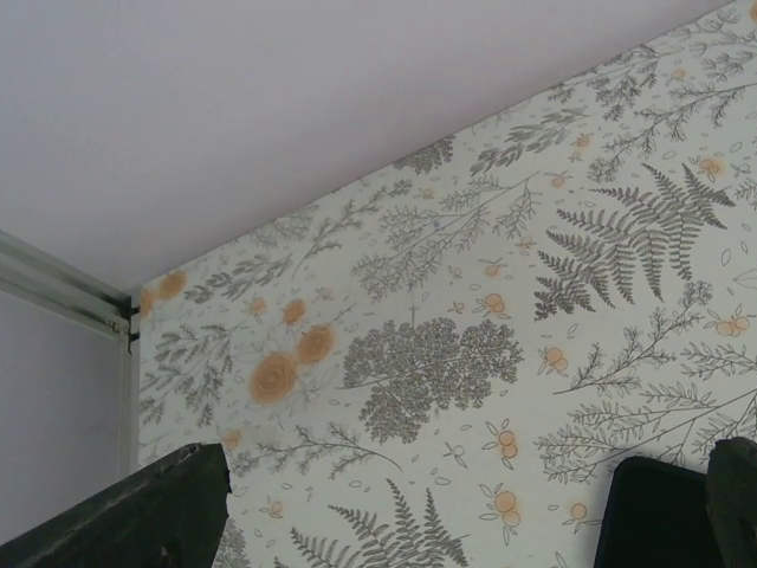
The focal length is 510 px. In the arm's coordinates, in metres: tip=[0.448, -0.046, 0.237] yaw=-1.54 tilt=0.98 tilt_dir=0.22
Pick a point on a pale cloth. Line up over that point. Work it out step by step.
Pale cloth: pixel (614, 237)
Where the gripper would land: (576, 536)
Gap right in the image ≈ 0.049 m
Gap up in the image ≈ 0.189 m
Image right, in the arm's axes = (cos(yaw), sin(yaw)) = (cos(-1.54), sin(-1.54)) = (0.031, -1.000)
Image up, in the arm's axes = (-sin(yaw), cos(yaw)) = (1.000, 0.031)
Move = gap right × image right + gap up × image up = 0.049 × (0.031, -1.000) + 0.189 × (1.000, 0.031) = (0.191, -0.043) m
Goal = tip + move = (0.448, -0.046) + (0.191, -0.043) = (0.639, -0.089) m
Length of the move = √(0.191² + (-0.043)²) = 0.196 m
Lined up before the move (within 0.02 m)? 0.196 ≥ 0.02, so no
